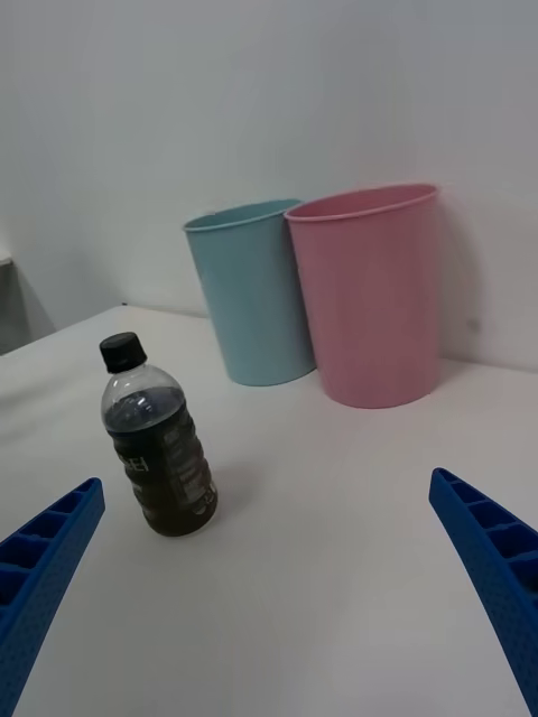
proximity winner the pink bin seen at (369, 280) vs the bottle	bottle
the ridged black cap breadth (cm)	2.9
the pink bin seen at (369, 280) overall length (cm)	26.6
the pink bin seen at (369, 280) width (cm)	14.3
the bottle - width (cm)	6.5
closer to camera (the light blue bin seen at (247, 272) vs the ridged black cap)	ridged black cap
